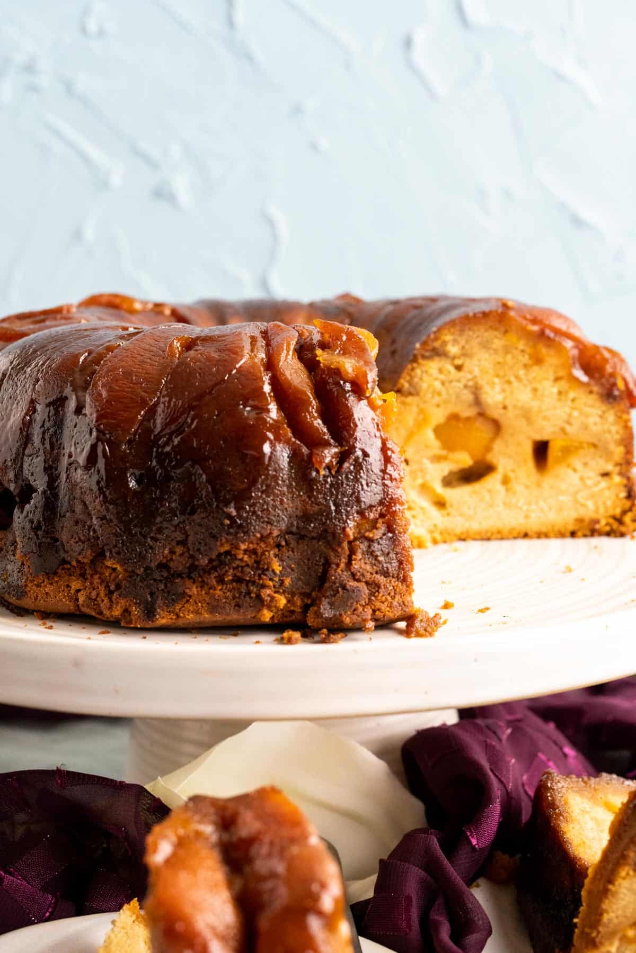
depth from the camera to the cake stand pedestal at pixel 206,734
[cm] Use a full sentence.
From where the picture was taken, the cake stand pedestal at pixel 206,734 is about 50.4 cm away.

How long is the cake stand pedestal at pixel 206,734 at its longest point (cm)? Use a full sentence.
The estimate for the length of the cake stand pedestal at pixel 206,734 is 10.8 cm.

